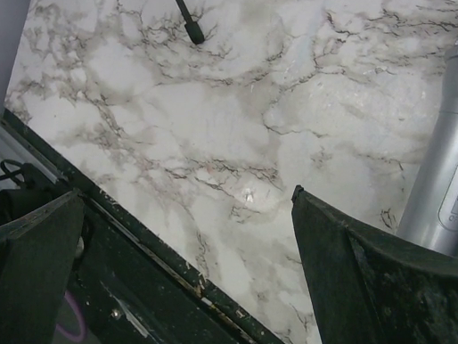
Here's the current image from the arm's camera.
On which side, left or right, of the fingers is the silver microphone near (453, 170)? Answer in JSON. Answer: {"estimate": "right"}
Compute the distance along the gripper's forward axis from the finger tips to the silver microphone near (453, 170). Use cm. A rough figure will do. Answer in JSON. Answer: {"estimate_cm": 3}
